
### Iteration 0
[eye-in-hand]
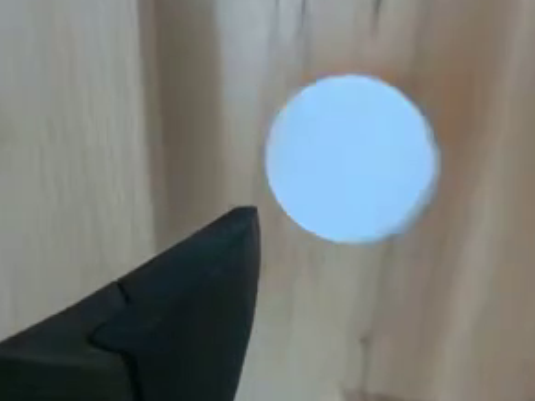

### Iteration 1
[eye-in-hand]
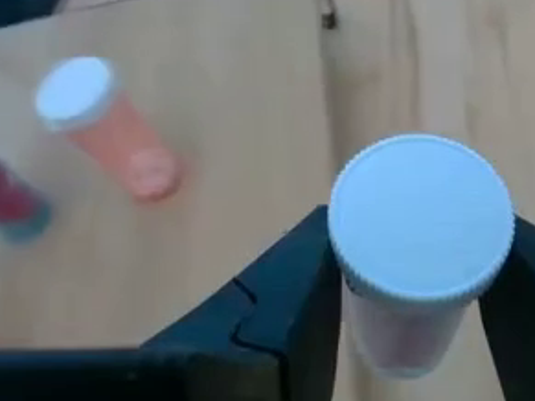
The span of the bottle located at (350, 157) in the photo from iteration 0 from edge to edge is 2 inches.
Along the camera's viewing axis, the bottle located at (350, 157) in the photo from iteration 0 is 6 inches out.
